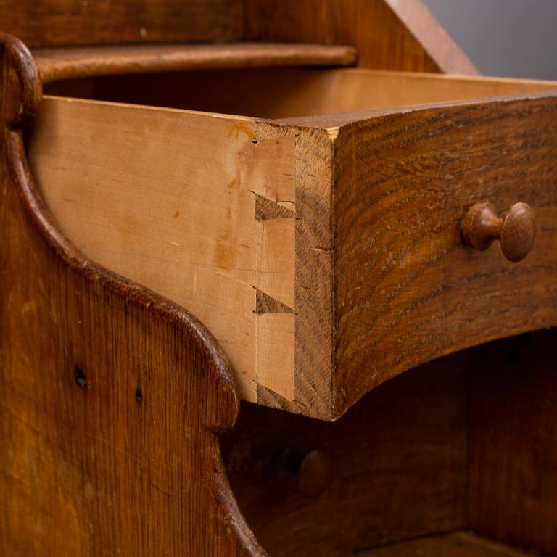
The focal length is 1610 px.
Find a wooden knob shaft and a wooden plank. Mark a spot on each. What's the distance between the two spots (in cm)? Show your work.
Wooden knob shaft: pixel (501, 229), depth ≈ 67.5 cm
Wooden plank: pixel (185, 58), depth ≈ 83.0 cm
Gap in the image plane ≈ 16.9 cm
Depth gap = 83.0 − 67.5 = 15.5 cm
Total distance = √(gap in the image plane² + depth gap²) = √(16.9² + 15.5²) = 22.9 cm
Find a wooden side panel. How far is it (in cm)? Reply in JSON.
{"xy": [205, 228], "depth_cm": 65.7}
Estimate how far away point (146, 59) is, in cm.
80.7
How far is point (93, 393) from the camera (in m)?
0.715
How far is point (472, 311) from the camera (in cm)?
70.3
